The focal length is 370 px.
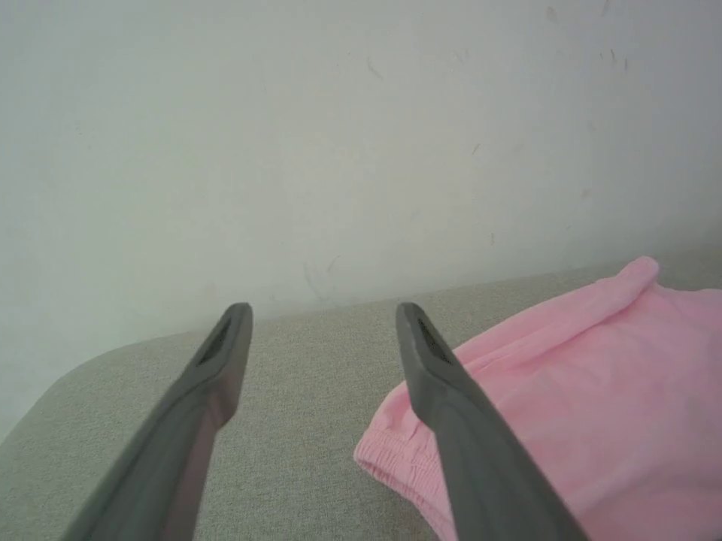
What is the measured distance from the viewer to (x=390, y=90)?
416 millimetres

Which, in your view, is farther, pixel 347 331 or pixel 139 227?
pixel 139 227

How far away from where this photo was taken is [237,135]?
0.422 m

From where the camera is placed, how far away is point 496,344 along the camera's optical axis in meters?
0.270

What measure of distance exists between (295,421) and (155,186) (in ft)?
1.148

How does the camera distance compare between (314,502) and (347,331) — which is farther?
(347,331)

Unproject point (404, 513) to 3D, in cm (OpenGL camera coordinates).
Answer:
(2.2, -12.8, -19.4)

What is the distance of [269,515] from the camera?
20.3 centimetres

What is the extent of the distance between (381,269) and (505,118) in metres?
0.251

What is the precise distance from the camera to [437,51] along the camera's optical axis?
40.1 cm

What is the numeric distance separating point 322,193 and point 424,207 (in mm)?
138

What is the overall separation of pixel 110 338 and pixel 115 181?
26.0 cm

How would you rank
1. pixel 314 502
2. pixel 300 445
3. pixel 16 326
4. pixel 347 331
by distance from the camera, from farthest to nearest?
1. pixel 16 326
2. pixel 347 331
3. pixel 300 445
4. pixel 314 502

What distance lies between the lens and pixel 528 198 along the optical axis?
19.88 inches

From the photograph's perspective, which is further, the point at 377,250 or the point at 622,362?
the point at 377,250

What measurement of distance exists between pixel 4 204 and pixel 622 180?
81.7cm

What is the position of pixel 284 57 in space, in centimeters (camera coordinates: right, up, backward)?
(-8.3, 23.3, -38.7)

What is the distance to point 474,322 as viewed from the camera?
34.4 cm

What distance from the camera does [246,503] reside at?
0.694 ft

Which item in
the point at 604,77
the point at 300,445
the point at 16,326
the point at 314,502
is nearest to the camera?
the point at 314,502

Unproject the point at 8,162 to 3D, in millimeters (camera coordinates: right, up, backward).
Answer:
(-430, 132, -403)

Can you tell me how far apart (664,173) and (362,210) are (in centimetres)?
41.8

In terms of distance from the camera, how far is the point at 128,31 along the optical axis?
14.03 inches
